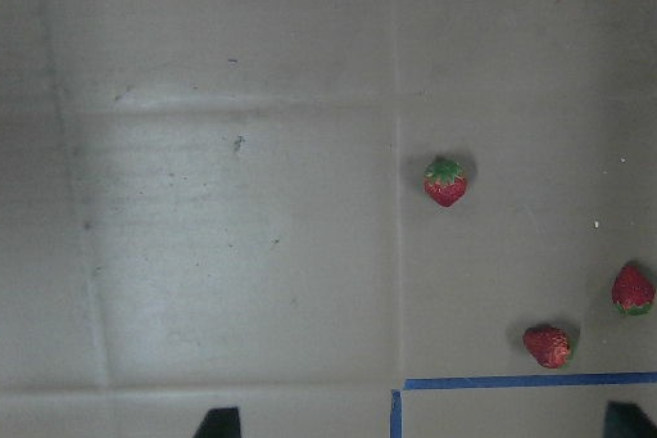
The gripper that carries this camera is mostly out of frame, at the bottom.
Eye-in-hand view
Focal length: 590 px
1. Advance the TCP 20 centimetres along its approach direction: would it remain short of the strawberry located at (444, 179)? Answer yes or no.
Yes
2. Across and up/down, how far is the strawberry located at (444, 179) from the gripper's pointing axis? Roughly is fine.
To center the strawberry located at (444, 179) on the tool axis, the gripper moves 4 centimetres right and 5 centimetres up.
